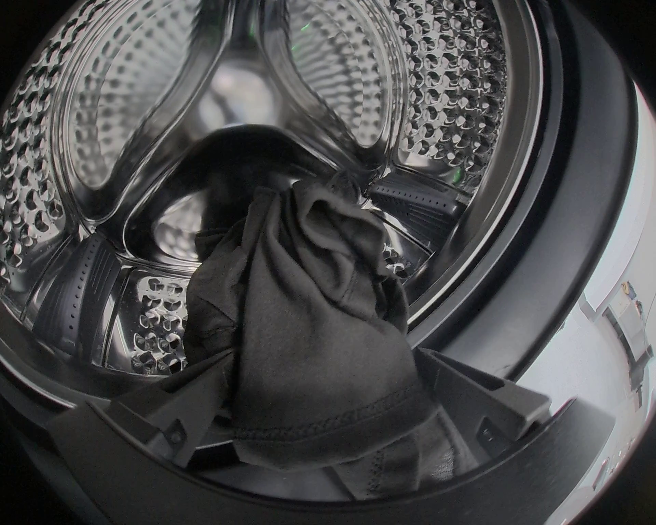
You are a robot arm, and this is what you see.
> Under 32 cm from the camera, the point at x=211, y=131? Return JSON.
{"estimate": true}
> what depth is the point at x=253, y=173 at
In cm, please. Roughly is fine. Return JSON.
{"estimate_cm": 19}
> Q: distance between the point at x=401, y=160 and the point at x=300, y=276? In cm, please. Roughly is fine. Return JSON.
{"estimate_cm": 29}
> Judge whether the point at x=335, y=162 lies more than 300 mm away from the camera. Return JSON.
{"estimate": false}
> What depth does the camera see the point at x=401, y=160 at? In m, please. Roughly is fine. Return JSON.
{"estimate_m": 0.26}
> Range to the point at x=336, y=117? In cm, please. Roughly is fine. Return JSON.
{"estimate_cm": 20}
